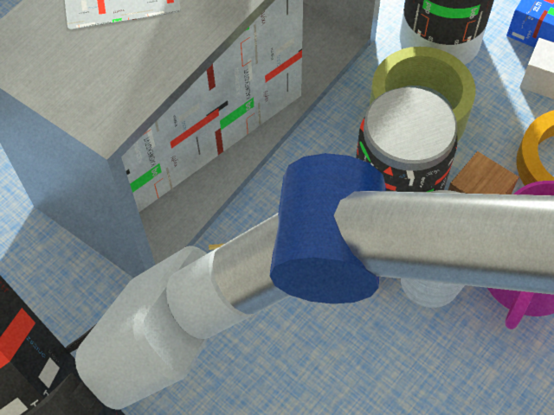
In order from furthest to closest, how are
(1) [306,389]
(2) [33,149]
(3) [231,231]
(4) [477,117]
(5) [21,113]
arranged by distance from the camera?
(4) [477,117] > (3) [231,231] > (1) [306,389] > (2) [33,149] > (5) [21,113]

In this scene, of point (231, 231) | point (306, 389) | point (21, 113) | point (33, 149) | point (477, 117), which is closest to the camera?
point (21, 113)

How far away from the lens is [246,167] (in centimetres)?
82.9

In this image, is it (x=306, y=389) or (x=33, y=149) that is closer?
(x=33, y=149)

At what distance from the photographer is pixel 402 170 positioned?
693mm

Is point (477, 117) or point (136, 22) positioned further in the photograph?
point (477, 117)

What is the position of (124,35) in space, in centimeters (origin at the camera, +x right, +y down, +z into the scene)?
(-11.4, -12.8, 63.7)

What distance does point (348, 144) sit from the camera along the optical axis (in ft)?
2.80

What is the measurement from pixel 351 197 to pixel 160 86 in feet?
0.70

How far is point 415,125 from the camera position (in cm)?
69.5

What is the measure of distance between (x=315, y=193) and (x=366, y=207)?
33mm

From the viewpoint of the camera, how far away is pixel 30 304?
0.77m

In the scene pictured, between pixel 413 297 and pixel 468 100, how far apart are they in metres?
0.20

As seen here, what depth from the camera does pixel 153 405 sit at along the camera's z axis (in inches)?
28.64

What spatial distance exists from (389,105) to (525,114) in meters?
0.23

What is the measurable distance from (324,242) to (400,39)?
52.0 centimetres

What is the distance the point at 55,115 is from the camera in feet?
1.97

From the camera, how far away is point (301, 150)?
0.85m

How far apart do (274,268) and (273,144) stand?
0.39m

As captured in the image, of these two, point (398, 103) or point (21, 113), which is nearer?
point (21, 113)

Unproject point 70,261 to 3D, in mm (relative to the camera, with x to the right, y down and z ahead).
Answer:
(-193, 50, 795)

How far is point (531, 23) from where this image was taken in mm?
887

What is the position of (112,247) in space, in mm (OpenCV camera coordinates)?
(-145, 35, 751)
